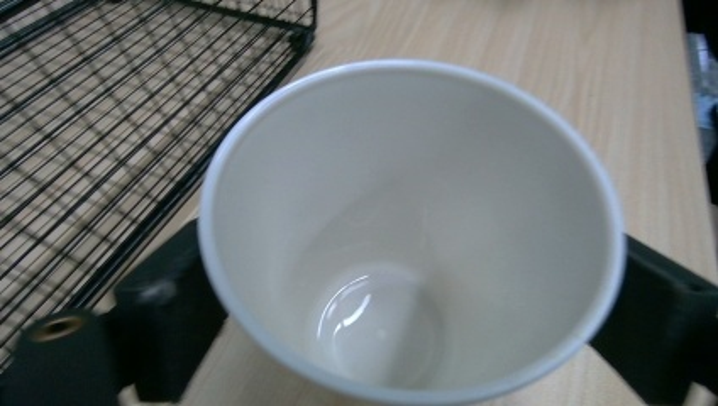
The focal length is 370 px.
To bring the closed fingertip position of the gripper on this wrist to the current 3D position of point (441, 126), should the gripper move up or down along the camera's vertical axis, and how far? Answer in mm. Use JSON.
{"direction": "up", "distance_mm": 27}

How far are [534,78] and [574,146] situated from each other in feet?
0.68

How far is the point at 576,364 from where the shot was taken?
0.464 ft

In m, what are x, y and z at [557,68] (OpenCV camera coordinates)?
(0.136, -0.092, 0.249)

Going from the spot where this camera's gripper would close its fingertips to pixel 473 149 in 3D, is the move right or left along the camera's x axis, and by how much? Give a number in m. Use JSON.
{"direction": "right", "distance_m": 0.020}

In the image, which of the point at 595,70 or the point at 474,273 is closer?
the point at 474,273

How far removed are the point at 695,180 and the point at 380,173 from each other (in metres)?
0.19

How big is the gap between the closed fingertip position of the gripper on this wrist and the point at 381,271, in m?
0.03

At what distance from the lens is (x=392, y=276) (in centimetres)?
13.4

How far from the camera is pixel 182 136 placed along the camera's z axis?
21.3cm

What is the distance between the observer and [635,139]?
211mm

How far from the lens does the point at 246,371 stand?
14.1 cm

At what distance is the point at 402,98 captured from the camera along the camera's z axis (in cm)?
9.2

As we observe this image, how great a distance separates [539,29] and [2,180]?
1.171 feet

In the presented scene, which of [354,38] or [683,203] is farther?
[354,38]

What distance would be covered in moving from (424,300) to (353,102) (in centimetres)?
7.5

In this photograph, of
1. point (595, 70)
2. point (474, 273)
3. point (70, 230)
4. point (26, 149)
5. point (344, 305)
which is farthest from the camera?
point (595, 70)

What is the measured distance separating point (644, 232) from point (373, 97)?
0.16 meters

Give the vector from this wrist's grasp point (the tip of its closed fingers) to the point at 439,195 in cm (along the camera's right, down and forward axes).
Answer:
(1.4, -1.0, -0.5)

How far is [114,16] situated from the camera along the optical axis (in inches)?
11.48

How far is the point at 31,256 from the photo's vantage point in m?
0.17

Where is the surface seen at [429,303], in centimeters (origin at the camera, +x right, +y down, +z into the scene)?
(2.4, 3.5, 12.8)

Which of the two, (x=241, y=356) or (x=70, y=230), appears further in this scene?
(x=70, y=230)

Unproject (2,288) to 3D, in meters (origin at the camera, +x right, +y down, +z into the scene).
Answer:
(-0.155, 0.037, 0.159)

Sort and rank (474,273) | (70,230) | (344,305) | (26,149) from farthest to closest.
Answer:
(26,149), (70,230), (344,305), (474,273)

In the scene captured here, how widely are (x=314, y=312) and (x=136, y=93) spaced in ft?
0.67

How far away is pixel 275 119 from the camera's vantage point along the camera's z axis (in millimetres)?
72
